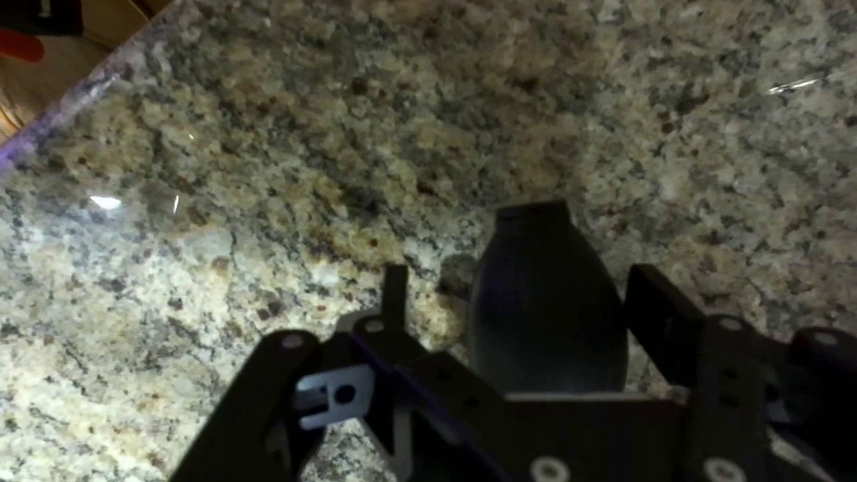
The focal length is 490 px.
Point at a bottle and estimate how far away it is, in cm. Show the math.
Position in the image: (546, 327)
Opposite edges: (470, 300), (617, 295)
Size in pixels = sqrt((617 - 470)^2 + (300 - 295)^2) = 147 px
Actual size ≈ 4.5 cm
Distance from the camera = focal length * actual size / size in pixels = 490 * 4.5 / 147 = 15.0 cm
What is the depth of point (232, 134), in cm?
18.5
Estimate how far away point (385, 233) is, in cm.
19.1
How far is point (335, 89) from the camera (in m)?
0.186
